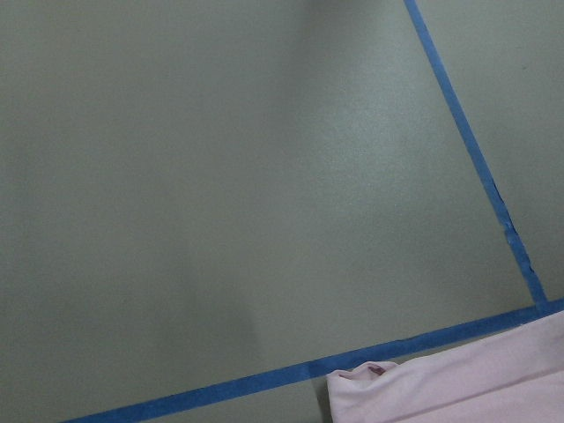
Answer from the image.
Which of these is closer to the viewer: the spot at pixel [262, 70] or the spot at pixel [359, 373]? The spot at pixel [359, 373]
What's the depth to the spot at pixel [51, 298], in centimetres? 25.6 cm
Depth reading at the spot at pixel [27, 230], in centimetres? 27.1 cm
